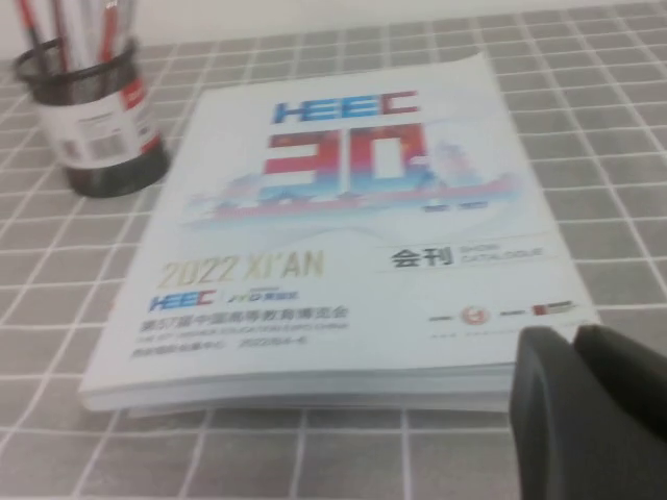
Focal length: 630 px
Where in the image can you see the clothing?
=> I can't find the clothing in this picture.
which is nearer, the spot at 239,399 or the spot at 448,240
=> Going with the spot at 239,399.
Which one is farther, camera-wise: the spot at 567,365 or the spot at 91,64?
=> the spot at 91,64
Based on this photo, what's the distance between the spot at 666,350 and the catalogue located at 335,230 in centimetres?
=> Straight line: 17.3 cm.
